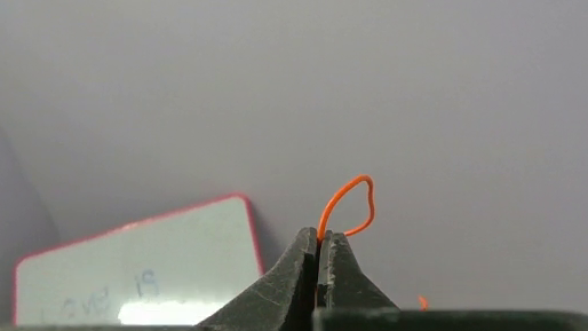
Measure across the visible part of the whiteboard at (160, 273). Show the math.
Physical size ≈ 41.5 cm
Endpoints: (14, 316), (257, 246)
Apparent size = √((257 − 14)² + (316 − 246)²) = 253 px
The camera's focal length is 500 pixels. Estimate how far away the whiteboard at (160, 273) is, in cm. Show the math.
Distance from the camera = focal length × physical size ÷ apparent size = 500 × 41.5 ÷ 253 = 82.0 cm
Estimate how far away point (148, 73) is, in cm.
77.8
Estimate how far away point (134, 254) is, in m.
0.825
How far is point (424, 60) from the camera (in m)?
0.653
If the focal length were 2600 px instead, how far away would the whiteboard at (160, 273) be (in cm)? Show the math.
Distance from the camera = focal length × physical size ÷ apparent size = 2600 × 41.5 ÷ 253 = 426.5 cm
